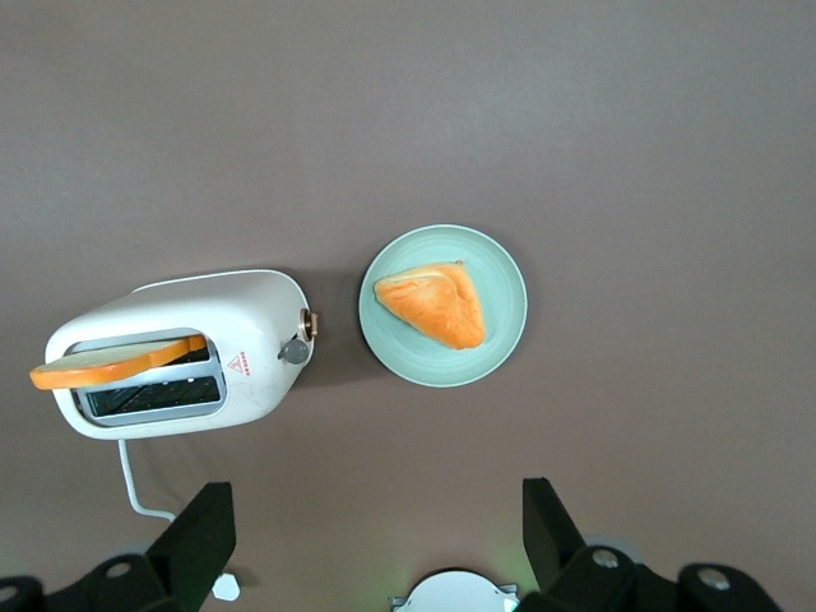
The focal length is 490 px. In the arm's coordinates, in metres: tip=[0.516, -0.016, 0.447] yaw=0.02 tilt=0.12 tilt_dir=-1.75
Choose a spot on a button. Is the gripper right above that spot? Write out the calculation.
Button: pixel (296, 349)
Spot straight below the gripper: (415, 258)
Offset right in the image ≈ -0.111 m
Offset up in the image ≈ -0.064 m
Image right, in the arm's axes = (cos(yaw), sin(yaw)) = (cos(0.02), sin(0.02)) = (1.000, 0.020)
Image up, in the arm's axes = (-sin(yaw), cos(yaw)) = (-0.020, 1.000)
Move = offset right × image right + offset up × image up = -0.111 × (1.000, 0.020) + (-0.064) × (-0.020, 1.000) = (-0.110, -0.066) m
Goal = tip + move = (0.516, -0.016) + (-0.110, -0.066) = (0.406, -0.082) m
Length of the move = √((-0.110)² + (-0.066)²) = 0.128 m
Lined up (within 0.02 m)? 0.128 ≥ 0.02, so no
